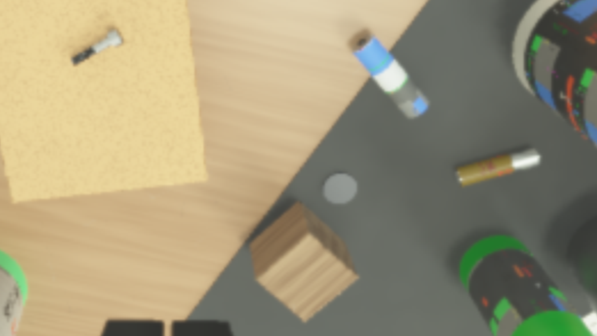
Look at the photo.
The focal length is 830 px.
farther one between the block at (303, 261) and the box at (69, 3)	the block
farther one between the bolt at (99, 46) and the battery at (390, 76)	the battery
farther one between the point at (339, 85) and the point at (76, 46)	the point at (339, 85)
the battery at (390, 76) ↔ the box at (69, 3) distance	0.171 m
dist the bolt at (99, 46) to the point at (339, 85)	0.140 m
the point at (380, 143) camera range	0.474 m
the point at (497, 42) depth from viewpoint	0.458 m
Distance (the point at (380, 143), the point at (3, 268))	0.227 m
